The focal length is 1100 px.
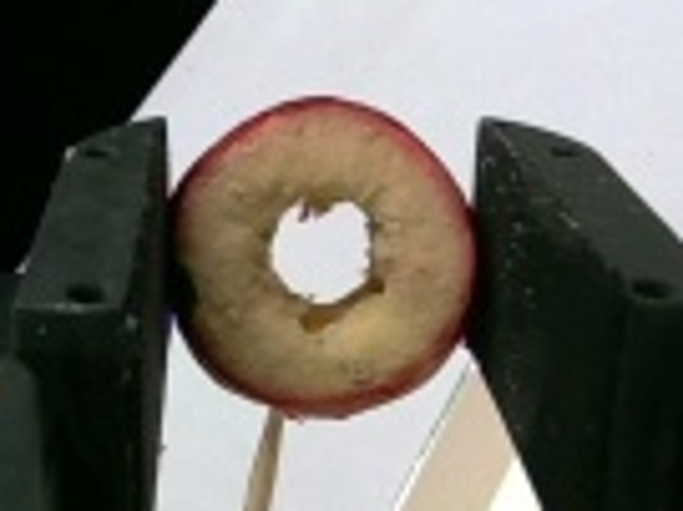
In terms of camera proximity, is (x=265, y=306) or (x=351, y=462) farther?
(x=351, y=462)

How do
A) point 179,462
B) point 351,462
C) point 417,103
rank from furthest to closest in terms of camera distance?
point 417,103 > point 179,462 > point 351,462

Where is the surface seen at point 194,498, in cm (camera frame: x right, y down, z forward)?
(-4.3, 6.9, 32.2)

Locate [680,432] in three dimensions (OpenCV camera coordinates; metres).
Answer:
(0.022, 0.011, 0.075)

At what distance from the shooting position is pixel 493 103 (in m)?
0.352

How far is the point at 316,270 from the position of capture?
14.05 inches

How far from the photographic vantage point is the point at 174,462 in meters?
0.341

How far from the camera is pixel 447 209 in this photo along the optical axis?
0.282ft

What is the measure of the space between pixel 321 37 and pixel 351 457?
23.8 cm

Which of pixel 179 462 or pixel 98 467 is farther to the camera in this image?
pixel 179 462

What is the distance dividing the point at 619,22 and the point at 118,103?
42.98 inches

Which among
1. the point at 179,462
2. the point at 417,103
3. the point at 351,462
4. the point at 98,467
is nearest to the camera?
the point at 98,467

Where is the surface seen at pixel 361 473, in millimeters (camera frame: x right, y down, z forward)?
(4, 54, 283)

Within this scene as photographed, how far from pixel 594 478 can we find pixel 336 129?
0.100 feet

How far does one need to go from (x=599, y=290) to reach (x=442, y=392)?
0.209 m

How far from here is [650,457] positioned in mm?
76

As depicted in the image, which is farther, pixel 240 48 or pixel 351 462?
pixel 240 48

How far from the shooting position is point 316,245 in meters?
0.366

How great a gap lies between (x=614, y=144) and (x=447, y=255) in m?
0.226

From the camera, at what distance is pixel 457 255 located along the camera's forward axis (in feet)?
0.283

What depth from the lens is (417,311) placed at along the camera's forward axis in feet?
0.280

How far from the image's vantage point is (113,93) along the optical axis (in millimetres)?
1348
